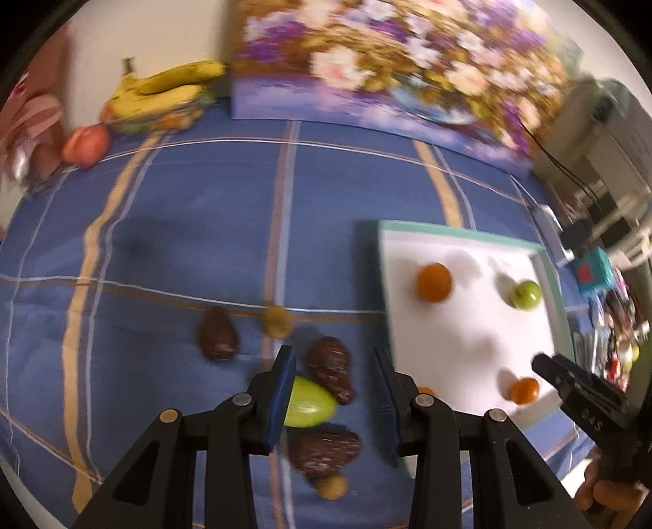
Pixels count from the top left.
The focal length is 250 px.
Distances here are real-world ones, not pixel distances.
distance from pixel <299, 464> to pixel <324, 302> - 135 mm
pixel <464, 303> depth - 240 mm
further back: pixel <324, 302> or pixel <502, 445> - pixel <324, 302>
distance camera to pixel <312, 498> - 147 mm
pixel <464, 303> / pixel <312, 498> distance - 239 mm
farthest of pixel <486, 366> and pixel <299, 464> - pixel <486, 366>
pixel <486, 366> → pixel <502, 445> length - 209 mm
depth of pixel <431, 245> - 259 mm
